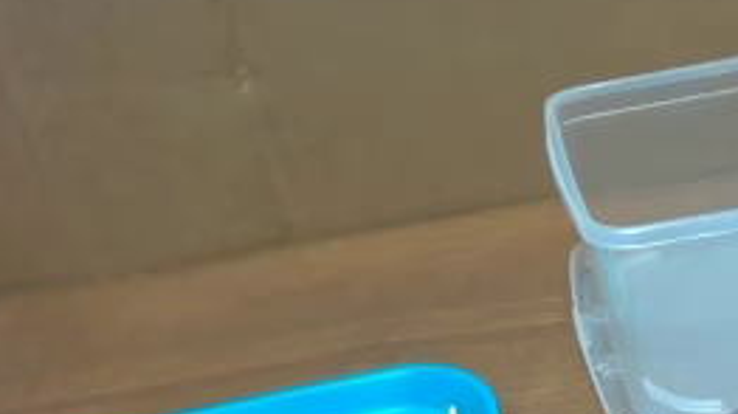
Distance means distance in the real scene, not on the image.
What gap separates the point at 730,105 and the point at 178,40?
1.135 feet

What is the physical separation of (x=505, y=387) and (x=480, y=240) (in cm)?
17.1

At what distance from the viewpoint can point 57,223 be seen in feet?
2.234

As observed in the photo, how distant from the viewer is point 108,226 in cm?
67.7

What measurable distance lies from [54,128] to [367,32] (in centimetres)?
22.1

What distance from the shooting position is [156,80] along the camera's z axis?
0.624 m

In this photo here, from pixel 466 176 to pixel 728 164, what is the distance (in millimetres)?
195

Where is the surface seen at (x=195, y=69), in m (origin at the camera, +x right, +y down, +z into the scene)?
(-0.109, -0.089, 0.617)

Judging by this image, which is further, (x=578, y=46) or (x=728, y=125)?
(x=578, y=46)

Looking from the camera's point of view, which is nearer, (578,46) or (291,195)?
(578,46)

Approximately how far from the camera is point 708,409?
1.204 ft

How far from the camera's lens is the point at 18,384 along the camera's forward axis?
57.2 centimetres

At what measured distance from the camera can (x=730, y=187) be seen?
0.492 metres

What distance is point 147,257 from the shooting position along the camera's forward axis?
685mm

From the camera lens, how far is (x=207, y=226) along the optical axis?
0.669 metres

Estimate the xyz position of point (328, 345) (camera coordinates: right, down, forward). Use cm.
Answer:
(-2.1, 7.8, 52.1)

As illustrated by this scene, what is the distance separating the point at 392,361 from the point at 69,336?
0.241 meters

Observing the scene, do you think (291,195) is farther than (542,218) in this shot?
Yes

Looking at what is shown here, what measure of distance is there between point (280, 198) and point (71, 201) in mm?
144

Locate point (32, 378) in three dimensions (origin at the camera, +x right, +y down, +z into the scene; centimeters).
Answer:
(-19.7, 10.3, 57.6)

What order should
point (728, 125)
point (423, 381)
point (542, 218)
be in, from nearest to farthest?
point (423, 381), point (728, 125), point (542, 218)

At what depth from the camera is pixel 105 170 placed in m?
0.657

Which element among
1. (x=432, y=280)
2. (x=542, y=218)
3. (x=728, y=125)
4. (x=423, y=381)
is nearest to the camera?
(x=423, y=381)
